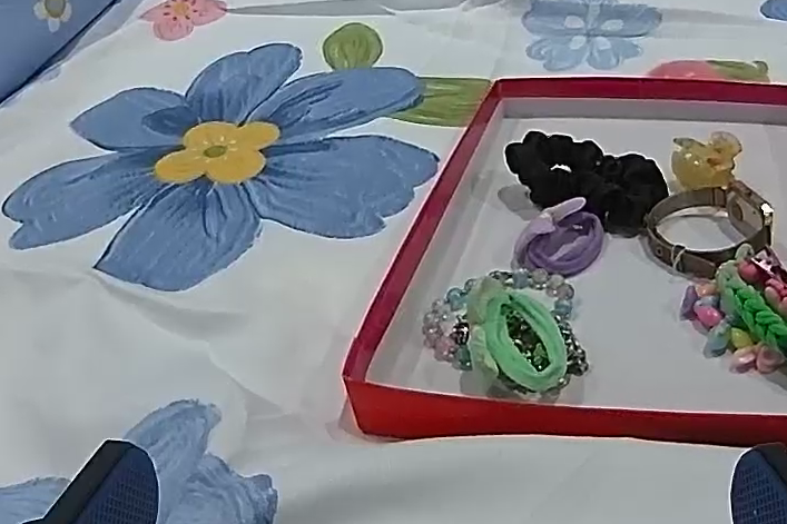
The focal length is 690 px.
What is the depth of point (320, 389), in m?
0.264
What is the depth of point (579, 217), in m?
0.337
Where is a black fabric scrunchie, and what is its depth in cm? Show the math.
Location: (560, 166)
Edge pixels: (506, 160), (657, 202)
Size in pixels = sqrt((657 - 506)^2 + (202 - 160)^2) = 157 px
Actual size: about 8.3 cm
Distance = focal length * actual size / size in pixels = 690 * 8.3 / 157 = 36.5 cm
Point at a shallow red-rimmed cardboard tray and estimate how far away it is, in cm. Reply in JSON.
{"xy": [399, 412], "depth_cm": 23.6}
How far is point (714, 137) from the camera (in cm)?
35.6
